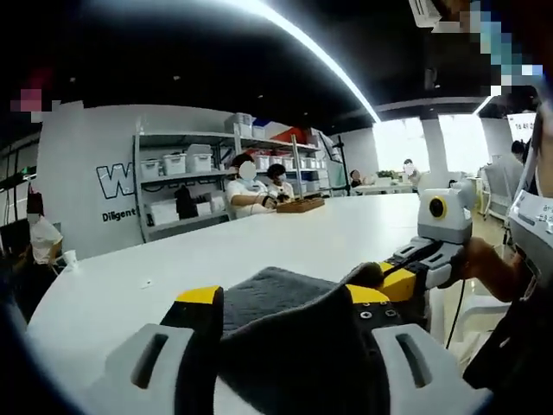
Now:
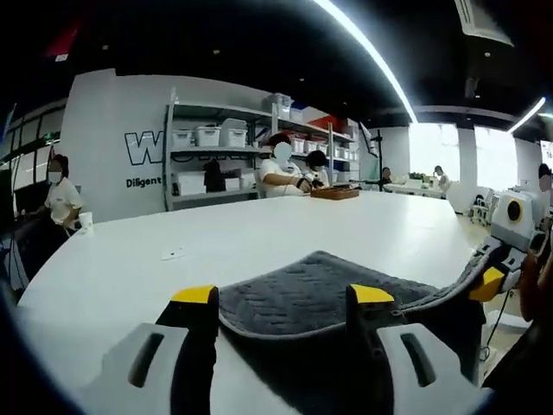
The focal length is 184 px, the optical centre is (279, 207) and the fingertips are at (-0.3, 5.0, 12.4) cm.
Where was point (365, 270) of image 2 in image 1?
[310, 279]
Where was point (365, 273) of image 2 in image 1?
[308, 282]
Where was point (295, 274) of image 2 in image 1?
[247, 289]
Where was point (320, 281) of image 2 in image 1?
[265, 294]
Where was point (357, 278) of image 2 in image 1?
[300, 288]
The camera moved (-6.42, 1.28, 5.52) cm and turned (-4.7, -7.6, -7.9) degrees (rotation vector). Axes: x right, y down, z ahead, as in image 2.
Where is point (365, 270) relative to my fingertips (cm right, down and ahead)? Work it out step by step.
Match in image 1: (310, 279)
Lens distortion: too large to triangulate
Depth ≈ 27.9 cm
Right of the camera ≈ 14.9 cm
Down from the camera ≈ 10.8 cm
From the fingertips = (right, down, depth) − fingertips = (14.9, 10.8, 27.9) − (-0.3, 5.0, 12.4) = (15.2, 5.8, 15.5) cm
Between the fingers? no
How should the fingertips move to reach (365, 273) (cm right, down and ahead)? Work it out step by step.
Match in image 1: (308, 282)
Lens distortion: too large to triangulate
Depth ≈ 26.9 cm
Right of the camera ≈ 14.3 cm
Down from the camera ≈ 11.1 cm
From the fingertips = (right, down, depth) − fingertips = (14.3, 11.1, 26.9) − (-0.3, 5.0, 12.4) = (14.6, 6.1, 14.5) cm
Between the fingers? no
